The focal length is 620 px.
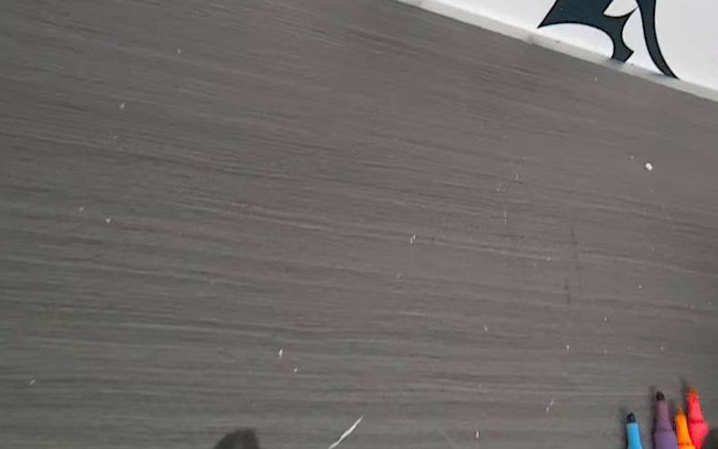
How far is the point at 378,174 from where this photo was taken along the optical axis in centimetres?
45.5

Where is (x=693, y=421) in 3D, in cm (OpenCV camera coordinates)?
(24.5, 13.3, 43.7)

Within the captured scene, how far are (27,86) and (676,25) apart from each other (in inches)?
22.45

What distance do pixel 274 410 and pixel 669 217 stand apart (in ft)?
1.22

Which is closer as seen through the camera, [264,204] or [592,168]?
[264,204]

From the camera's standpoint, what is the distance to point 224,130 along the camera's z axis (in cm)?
43.4

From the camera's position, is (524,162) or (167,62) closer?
(167,62)

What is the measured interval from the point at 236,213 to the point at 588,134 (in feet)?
1.05

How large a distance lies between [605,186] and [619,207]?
0.02 meters

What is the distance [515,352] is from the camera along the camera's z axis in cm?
43.0

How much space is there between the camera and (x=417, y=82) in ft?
1.64

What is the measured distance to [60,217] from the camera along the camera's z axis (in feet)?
1.26

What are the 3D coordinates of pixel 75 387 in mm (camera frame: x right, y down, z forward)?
(-136, 71, 355)

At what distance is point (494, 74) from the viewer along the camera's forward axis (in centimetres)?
53.2

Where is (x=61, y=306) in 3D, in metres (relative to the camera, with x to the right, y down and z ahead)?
(-0.150, 0.035, 0.367)

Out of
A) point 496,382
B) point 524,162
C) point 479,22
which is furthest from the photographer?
point 479,22

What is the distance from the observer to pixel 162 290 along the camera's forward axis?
38.4cm

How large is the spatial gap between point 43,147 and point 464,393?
28.9 centimetres

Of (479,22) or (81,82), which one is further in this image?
(479,22)

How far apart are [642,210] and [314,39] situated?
31.7 cm

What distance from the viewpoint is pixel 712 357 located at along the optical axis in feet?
1.57

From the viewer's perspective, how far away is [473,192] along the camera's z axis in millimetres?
475

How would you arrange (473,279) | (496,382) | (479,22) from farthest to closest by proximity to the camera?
(479,22), (473,279), (496,382)
